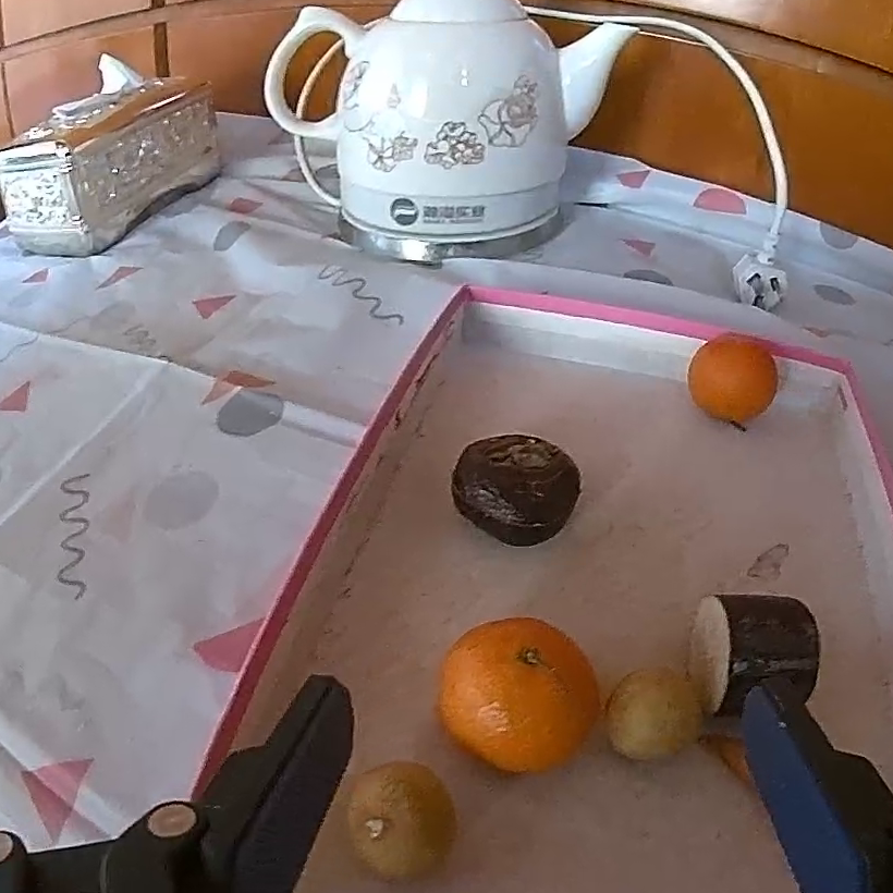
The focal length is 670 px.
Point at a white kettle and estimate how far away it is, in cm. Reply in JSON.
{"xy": [454, 118], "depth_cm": 32.5}
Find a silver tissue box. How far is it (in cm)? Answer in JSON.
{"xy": [111, 167], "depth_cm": 36.6}
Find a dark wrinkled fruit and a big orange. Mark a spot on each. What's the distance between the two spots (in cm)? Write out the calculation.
Dark wrinkled fruit: at (516, 488), depth ≈ 21.4 cm
Big orange: at (520, 692), depth ≈ 15.2 cm
Gap across the image ≈ 4.9 cm
Depth gap = 21.4 - 15.2 = 6.2 cm
Straight-line distance = √(gap across the image² + depth gap²) = √(4.9² + 6.2²) = 7.9 cm
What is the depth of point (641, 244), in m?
0.423
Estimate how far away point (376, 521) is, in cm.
22.5
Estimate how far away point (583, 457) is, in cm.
26.1
